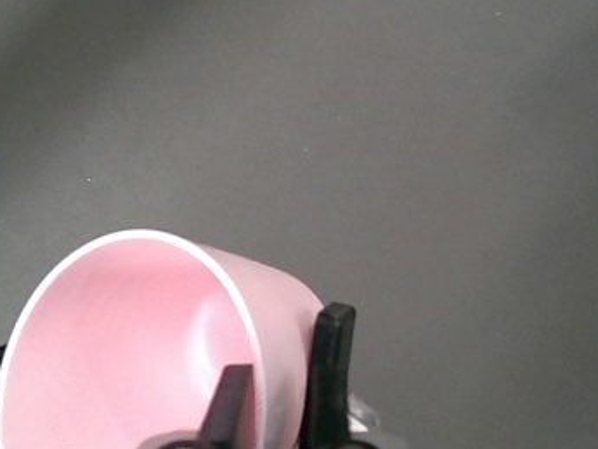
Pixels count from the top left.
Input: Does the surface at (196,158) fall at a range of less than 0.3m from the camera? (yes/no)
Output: No
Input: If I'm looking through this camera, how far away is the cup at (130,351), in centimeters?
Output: Roughly 20.9cm
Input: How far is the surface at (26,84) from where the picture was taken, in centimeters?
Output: Roughly 63.4cm
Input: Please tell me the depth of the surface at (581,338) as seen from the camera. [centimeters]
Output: Roughly 62.3cm
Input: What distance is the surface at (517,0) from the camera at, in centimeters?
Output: Roughly 56.0cm
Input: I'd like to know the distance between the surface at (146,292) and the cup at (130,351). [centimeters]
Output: Roughly 1.9cm
